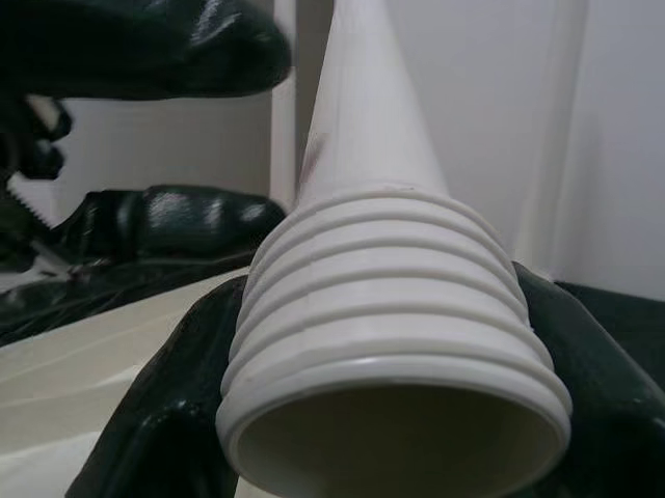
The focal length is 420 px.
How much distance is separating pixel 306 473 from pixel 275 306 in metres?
0.03

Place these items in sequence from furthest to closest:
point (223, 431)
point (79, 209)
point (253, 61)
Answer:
point (79, 209), point (253, 61), point (223, 431)

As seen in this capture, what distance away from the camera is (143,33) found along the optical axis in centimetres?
7.0

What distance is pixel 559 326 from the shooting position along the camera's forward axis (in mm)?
63

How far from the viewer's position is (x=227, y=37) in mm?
73

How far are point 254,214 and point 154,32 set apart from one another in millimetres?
51

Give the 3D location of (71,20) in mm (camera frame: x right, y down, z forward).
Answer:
(-42, -36, 67)

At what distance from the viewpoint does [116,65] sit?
0.239 ft

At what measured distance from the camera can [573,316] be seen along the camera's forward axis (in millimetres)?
64

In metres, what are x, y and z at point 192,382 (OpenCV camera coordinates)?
(-0.019, 0.020, 0.059)

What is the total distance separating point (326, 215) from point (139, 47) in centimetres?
4.5

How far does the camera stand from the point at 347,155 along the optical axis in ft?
0.28

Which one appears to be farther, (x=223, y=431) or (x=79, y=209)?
(x=79, y=209)

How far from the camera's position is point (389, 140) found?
87 millimetres

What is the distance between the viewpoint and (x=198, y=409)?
0.06 metres

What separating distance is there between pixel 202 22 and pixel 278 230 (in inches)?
1.52

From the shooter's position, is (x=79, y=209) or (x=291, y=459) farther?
(x=79, y=209)

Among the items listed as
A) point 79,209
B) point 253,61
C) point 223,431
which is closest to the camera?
point 223,431

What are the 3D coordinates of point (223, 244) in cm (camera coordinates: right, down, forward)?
(-2.9, 0.1, 11.4)

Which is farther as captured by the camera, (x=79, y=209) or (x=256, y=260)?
(x=79, y=209)

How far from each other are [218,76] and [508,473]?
82 mm

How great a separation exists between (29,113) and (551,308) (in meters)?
0.12

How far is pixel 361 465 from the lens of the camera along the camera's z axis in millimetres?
65
